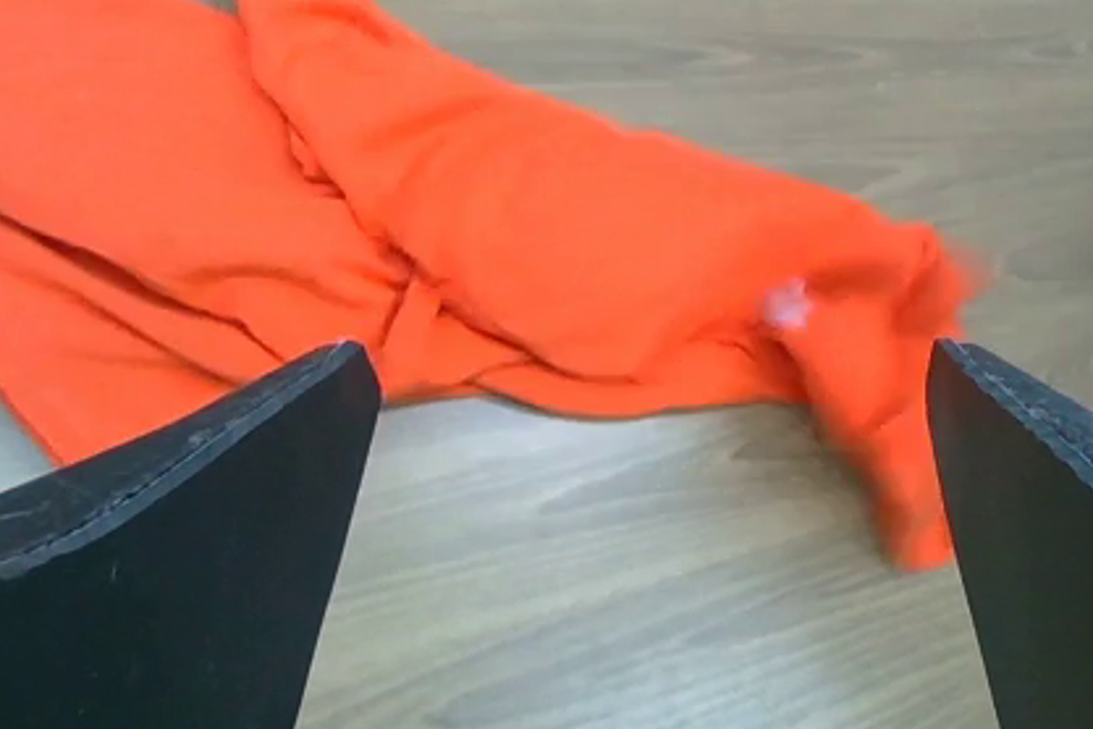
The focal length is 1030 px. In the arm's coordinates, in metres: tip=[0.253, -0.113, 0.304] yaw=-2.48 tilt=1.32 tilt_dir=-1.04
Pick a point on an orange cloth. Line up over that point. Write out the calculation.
Orange cloth: pixel (166, 195)
Spot straight below the gripper: (340, 561)
Error right in the image ≈ -0.083 m
Error up in the image ≈ 0.132 m
Image right, in the arm's axes = (cos(yaw), sin(yaw)) = (cos(-2.48), sin(-2.48)) = (-0.789, -0.614)
Image up, in the arm's axes = (-sin(yaw), cos(yaw)) = (0.614, -0.789)
Move = error right * image right + error up * image up = -0.083 * (-0.789, -0.614) + 0.132 * (0.614, -0.789) = (0.147, -0.053) m
New position = tip + move = (0.253, -0.113) + (0.147, -0.053) = (0.400, -0.166) m
Distance to move = sqrt(0.147^2 + (-0.053)^2) = 0.156 m
Already lined up (within 0.02 m)? 0.156 >= 0.02, so no
